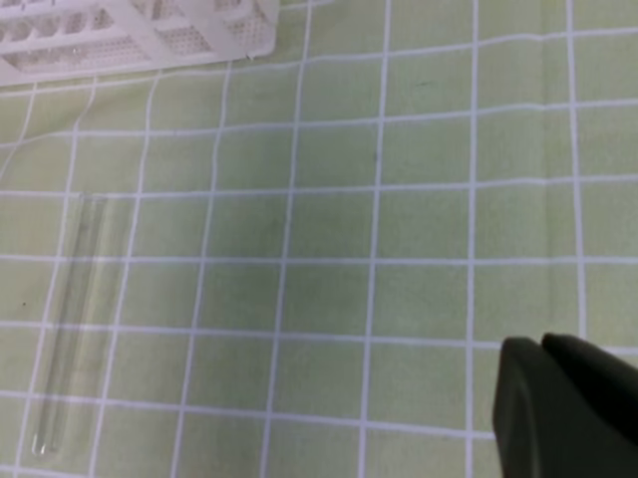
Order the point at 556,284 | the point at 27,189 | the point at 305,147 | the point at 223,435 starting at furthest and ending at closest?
the point at 27,189, the point at 305,147, the point at 223,435, the point at 556,284

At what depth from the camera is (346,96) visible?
1.097 feet

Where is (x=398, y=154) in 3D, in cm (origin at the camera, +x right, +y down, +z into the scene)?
(4.7, -5.3, 31.6)

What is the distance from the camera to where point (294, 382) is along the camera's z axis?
0.299 metres

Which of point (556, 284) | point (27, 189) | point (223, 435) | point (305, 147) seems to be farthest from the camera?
point (27, 189)

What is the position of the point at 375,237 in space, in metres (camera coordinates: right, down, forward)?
(0.034, -0.010, 0.308)

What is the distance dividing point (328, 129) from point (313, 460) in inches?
6.76

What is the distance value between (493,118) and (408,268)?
0.088 m

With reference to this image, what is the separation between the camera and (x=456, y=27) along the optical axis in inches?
12.84

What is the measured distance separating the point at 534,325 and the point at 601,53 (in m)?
0.140

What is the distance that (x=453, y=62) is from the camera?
32.1cm

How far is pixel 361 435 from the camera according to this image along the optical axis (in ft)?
0.929

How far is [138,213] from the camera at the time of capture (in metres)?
0.353

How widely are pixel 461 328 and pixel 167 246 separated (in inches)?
6.53

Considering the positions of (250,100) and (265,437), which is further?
(250,100)

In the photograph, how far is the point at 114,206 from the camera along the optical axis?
0.359 m

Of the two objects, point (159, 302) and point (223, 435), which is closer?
point (223, 435)

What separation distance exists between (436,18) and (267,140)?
113 millimetres

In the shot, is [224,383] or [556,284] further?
[224,383]

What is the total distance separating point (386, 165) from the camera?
316 millimetres

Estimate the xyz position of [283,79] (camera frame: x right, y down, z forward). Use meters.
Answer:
(-0.014, -0.102, 0.349)

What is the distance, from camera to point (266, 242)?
0.324 meters

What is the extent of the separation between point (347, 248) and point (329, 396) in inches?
2.94
